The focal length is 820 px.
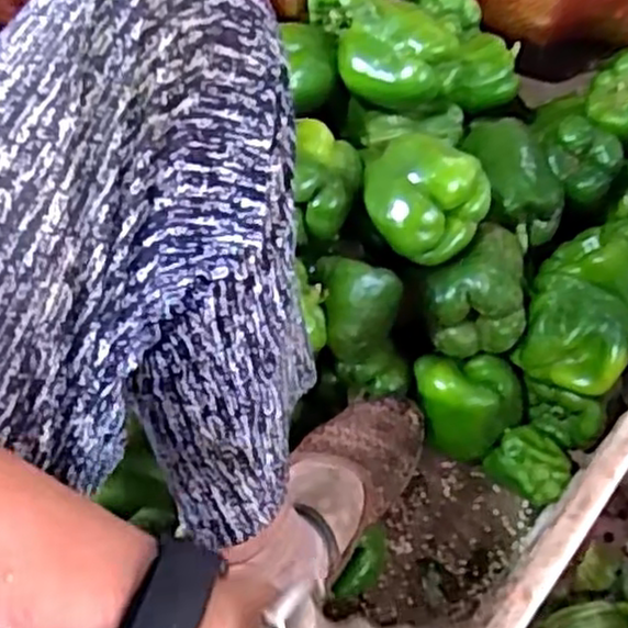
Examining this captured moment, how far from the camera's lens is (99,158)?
35.0cm

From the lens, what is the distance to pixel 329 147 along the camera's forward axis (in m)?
0.699

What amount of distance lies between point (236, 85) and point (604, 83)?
540 millimetres

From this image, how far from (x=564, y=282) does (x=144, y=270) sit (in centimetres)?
41.4

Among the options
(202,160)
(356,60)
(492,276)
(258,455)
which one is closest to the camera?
(202,160)

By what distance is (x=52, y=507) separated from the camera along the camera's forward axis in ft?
0.944

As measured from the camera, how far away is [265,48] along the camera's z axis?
38.7 cm

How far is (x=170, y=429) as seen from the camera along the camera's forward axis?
1.536ft

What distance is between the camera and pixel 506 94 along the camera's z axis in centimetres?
79.8

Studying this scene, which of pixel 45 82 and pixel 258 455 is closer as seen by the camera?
pixel 45 82

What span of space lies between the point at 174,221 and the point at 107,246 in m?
0.043

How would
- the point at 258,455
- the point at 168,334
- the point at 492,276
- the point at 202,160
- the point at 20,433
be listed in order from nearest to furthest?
the point at 20,433, the point at 202,160, the point at 168,334, the point at 258,455, the point at 492,276

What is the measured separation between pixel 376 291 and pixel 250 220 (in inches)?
10.01

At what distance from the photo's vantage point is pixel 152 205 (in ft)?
1.167

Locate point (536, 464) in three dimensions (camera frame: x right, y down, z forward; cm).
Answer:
(18.9, 12.9, 69.3)

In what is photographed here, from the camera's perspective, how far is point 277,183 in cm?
42.2

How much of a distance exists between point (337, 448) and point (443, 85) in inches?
13.37

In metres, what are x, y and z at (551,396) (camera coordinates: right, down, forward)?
(0.204, 0.071, 0.701)

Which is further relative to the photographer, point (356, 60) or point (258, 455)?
point (356, 60)

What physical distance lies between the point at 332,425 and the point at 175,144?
0.353 metres

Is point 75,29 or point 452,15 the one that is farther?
point 452,15

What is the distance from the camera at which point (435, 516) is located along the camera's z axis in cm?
72.5

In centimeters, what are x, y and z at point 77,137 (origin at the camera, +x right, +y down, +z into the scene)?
(-9.9, -7.3, 35.0)
